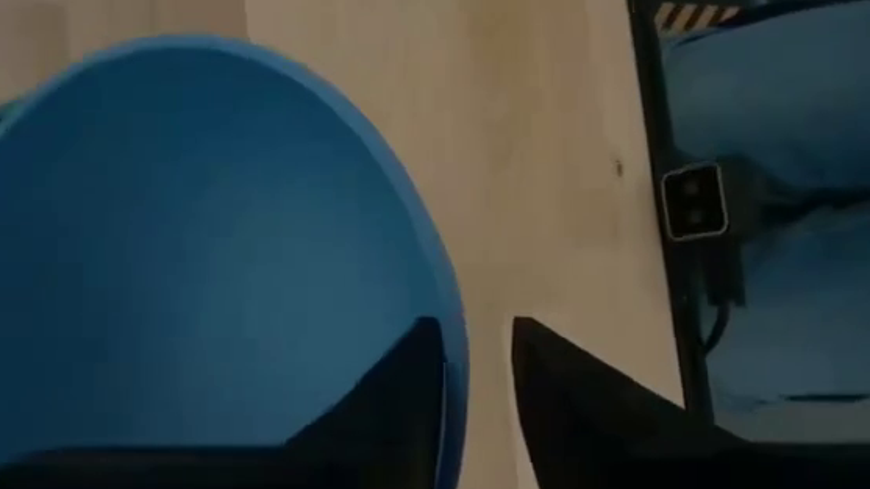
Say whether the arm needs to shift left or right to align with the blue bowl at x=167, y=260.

left

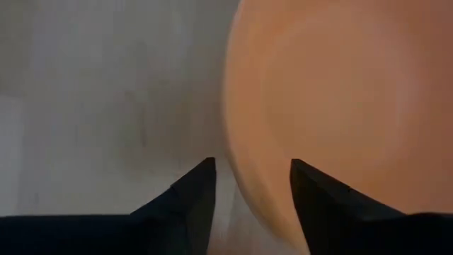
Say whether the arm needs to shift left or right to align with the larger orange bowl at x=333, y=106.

right

